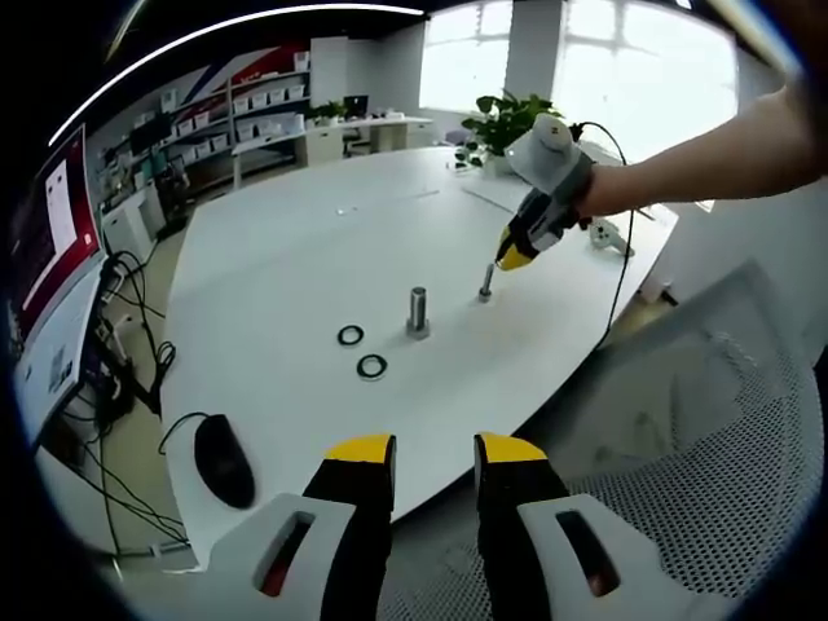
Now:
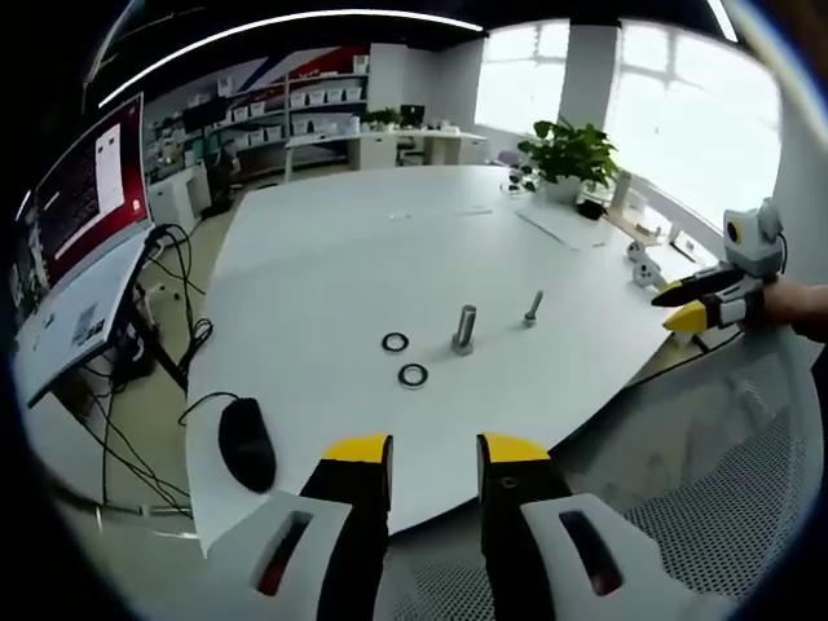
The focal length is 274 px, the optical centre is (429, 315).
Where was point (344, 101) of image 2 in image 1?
[287, 100]
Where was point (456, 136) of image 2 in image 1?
[401, 121]
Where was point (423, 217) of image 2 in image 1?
[370, 206]
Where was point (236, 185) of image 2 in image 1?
[189, 201]
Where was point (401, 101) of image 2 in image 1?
[344, 93]
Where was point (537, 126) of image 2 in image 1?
[480, 101]
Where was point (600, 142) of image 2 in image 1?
[546, 111]
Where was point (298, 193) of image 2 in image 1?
[246, 199]
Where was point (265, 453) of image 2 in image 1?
[244, 468]
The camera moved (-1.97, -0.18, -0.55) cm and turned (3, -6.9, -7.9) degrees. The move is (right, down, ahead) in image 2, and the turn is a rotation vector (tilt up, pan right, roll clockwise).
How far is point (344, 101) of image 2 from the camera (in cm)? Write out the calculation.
Same point in image 1: (287, 100)
Lens distortion: too large to triangulate
Estimated depth ≈ 368.1 cm
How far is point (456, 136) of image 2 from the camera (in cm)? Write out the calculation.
Same point in image 1: (401, 121)
Lens distortion: too large to triangulate
Estimated depth ≈ 284.4 cm
